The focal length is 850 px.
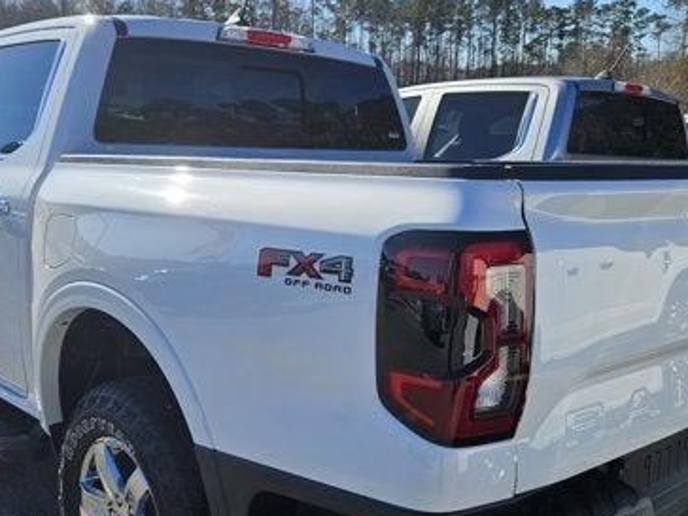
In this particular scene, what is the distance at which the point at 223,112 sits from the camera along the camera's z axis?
368cm

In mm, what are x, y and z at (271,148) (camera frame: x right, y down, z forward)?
(-320, -479, 3779)

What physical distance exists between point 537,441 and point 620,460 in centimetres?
42

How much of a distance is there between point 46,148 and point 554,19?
77346mm

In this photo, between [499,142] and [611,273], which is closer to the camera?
[611,273]

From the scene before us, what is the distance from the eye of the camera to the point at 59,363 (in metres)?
3.05

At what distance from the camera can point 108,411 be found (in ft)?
8.48

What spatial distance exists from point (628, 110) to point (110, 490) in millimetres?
5109

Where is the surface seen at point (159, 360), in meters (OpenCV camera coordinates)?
(-0.51, 0.29, 2.35)

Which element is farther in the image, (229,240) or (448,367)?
(229,240)

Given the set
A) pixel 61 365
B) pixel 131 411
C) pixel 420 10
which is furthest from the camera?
pixel 420 10

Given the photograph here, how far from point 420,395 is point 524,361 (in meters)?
0.24

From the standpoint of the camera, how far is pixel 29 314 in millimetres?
3088

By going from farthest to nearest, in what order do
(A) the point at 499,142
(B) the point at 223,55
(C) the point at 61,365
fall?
1. (A) the point at 499,142
2. (B) the point at 223,55
3. (C) the point at 61,365

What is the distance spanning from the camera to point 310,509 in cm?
212

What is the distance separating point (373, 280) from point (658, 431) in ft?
3.20

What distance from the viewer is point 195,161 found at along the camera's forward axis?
8.33 ft

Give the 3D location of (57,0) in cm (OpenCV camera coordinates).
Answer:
(-2243, -2005, 6804)

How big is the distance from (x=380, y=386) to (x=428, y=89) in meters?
5.64

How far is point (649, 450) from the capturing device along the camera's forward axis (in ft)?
7.35

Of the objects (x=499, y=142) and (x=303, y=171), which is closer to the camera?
(x=303, y=171)

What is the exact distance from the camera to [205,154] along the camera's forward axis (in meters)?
3.45

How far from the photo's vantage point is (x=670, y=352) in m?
2.22
